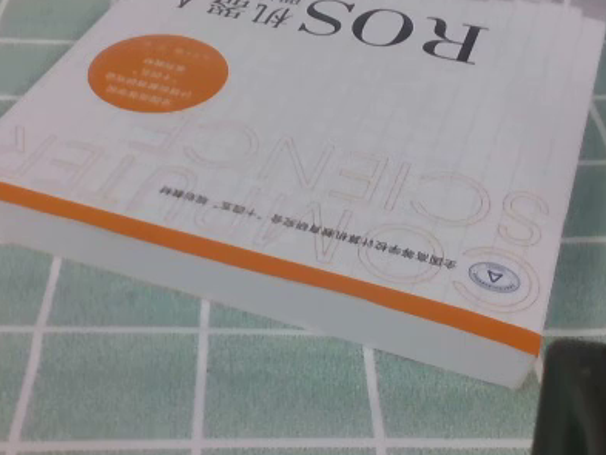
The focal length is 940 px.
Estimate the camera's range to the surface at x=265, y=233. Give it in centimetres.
approximately 29.0cm
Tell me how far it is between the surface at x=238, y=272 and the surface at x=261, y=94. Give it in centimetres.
approximately 8.9cm
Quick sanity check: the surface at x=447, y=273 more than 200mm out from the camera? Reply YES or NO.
YES
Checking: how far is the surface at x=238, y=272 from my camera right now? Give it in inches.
approximately 11.1in
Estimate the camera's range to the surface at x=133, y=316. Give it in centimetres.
approximately 28.8cm
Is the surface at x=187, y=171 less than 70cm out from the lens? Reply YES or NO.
YES
